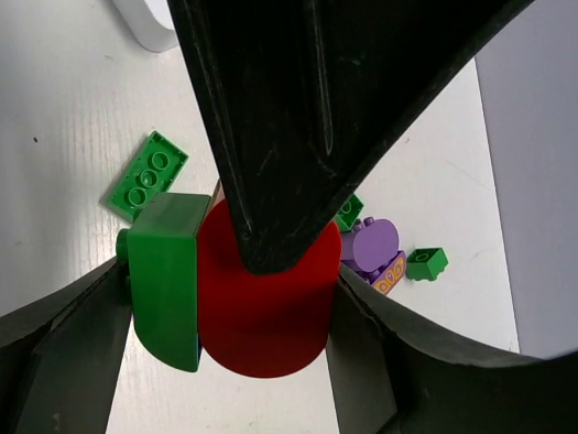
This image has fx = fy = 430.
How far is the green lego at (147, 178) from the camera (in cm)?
32.2
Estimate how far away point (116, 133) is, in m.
0.308
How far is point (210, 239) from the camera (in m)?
0.116
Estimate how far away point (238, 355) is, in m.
0.128
